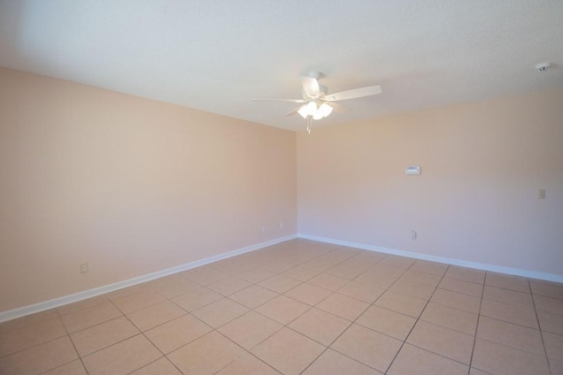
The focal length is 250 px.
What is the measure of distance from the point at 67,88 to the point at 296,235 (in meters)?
4.75

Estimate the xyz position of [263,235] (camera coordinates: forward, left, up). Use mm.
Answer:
(5045, 375, -991)

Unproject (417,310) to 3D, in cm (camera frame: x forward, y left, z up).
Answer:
(257, -142, -129)

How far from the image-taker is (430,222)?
406 centimetres

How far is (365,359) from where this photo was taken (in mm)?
1901

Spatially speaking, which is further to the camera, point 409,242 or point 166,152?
point 409,242

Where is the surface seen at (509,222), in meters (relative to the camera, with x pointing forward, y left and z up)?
(3.44, -3.19, -0.49)

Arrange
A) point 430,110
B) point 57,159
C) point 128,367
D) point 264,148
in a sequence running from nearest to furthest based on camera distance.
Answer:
1. point 128,367
2. point 57,159
3. point 430,110
4. point 264,148

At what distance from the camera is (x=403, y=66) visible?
246cm

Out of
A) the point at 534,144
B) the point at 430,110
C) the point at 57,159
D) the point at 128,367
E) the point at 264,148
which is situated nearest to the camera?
the point at 128,367

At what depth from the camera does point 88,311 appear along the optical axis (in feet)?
8.59

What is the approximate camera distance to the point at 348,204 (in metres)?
5.01

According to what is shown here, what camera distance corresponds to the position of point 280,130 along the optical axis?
17.6 ft

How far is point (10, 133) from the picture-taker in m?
2.43

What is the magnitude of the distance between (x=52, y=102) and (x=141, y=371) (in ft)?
9.32

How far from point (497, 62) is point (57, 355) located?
4.70 m

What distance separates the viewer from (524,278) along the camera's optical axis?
3313mm

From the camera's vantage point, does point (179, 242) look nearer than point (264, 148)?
Yes

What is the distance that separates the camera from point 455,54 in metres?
2.23

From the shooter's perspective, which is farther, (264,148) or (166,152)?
(264,148)

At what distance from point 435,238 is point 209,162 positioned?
3.93 m

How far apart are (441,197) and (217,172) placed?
12.2ft

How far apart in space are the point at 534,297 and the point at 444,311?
3.91 ft
